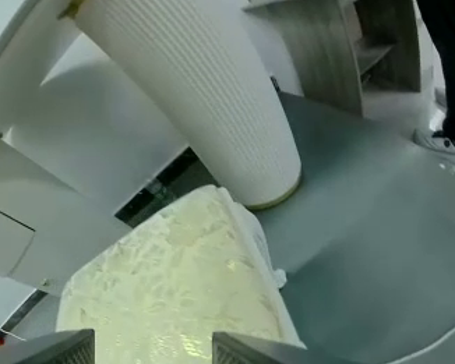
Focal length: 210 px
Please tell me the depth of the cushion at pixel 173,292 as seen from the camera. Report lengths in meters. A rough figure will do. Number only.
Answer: 0.18
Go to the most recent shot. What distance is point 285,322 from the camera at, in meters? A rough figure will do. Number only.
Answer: 0.15
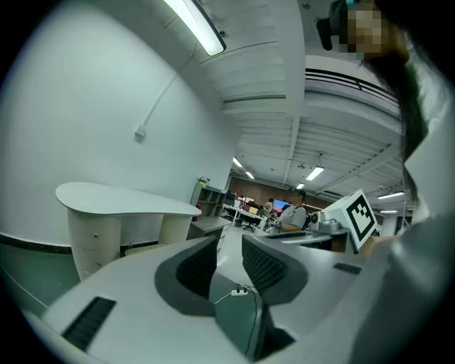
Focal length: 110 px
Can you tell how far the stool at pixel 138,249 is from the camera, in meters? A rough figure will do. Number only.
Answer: 0.58
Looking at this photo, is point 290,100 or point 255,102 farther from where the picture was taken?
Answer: point 255,102
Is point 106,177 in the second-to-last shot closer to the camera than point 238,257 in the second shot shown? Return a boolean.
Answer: True
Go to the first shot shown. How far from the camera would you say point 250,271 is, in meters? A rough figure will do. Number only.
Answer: 0.19
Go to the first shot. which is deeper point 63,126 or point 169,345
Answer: point 63,126
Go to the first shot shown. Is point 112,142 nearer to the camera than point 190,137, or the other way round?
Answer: point 190,137
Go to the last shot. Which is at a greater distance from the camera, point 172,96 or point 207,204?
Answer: point 207,204
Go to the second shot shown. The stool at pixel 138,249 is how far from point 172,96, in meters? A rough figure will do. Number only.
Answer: 1.55
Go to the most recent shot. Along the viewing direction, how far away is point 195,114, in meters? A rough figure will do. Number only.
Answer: 1.33
